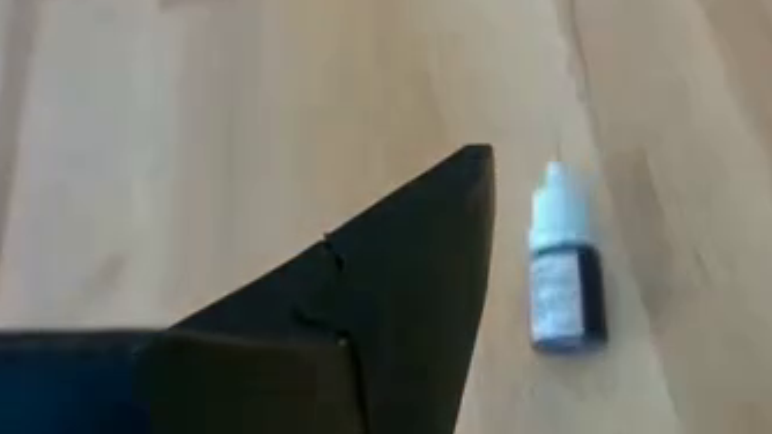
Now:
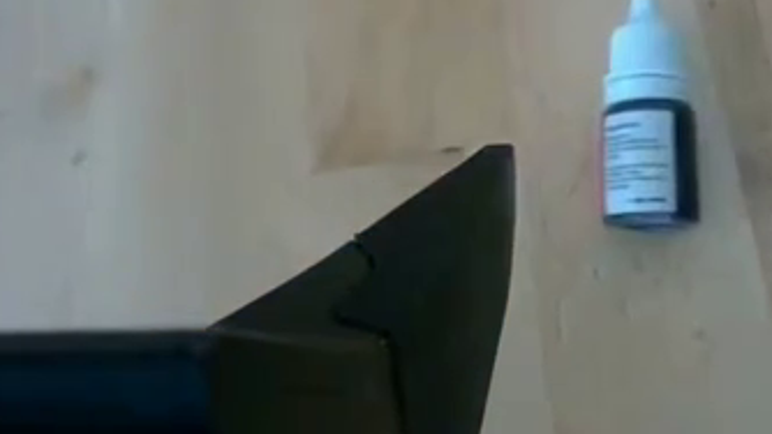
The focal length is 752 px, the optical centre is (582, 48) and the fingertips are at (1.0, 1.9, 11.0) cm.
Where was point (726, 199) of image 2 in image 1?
[631, 322]
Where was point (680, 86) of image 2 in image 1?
[588, 234]
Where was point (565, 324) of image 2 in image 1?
out of view
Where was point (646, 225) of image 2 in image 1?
[565, 347]
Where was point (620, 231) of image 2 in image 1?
[547, 355]
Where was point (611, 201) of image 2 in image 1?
[536, 329]
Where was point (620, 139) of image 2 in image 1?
[541, 279]
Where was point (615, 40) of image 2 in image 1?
[536, 200]
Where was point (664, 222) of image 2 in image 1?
[578, 345]
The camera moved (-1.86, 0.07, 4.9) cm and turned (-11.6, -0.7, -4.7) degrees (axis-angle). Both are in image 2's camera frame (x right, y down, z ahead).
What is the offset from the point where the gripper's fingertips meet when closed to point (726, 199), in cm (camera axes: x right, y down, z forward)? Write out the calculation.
In image 1: (631, 322)
Lens distortion: small
Without the rotation = (631, 322) rotated by (11.6, 0.7, 4.7) degrees = (622, 163)
Disparity in x = 622 - 726 = -104 px
Pixels from centre = 622 - 582 = 40 px
Depth = (focal length * move right - pixels from centre * move ahead) / disparity = (752 * (-1.86) - 40 * 4.9) / (-104) = (-1398.72 - 196) / (-104) = -1594.72 / (-104) = 15.3 cm
Right of the camera = (x - centre x) * depth / focal length = (726 - 582) * 15.3 / 752 = 2.9 cm
Down from the camera = (y - centre y) * depth / focal length = (199 - 48) * 15.3 / 752 = 3.1 cm
From the fingertips = (right, down, depth) - fingertips = (2.9, 3.1, 15.3) - (1.0, 1.9, 11.0) = (1.9, 1.2, 4.3) cm
Between the fingers? no
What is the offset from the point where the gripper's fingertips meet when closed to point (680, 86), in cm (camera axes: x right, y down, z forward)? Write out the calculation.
In image 1: (588, 234)
Lens distortion: small
Without the rotation = (588, 234) rotated by (11.6, 0.7, 4.7) degrees = (588, 79)
Disparity in x = 588 - 680 = -92 px
Pixels from centre = 588 - 582 = 6 px
Depth = (focal length * move right - pixels from centre * move ahead) / disparity = (752 * (-1.86) - 6 * 4.9) / (-92) = (-1398.72 - 29.4) / (-92) = -1428.12 / (-92) = 15.5 cm
Right of the camera = (x - centre x) * depth / focal length = (680 - 582) * 15.5 / 752 = 2.0 cm
Down from the camera = (y - centre y) * depth / focal length = (86 - 48) * 15.5 / 752 = 0.8 cm
From the fingertips = (right, down, depth) - fingertips = (2.0, 0.8, 15.5) - (1.0, 1.9, 11.0) = (1.0, -1.1, 4.5) cm
Between the fingers? no
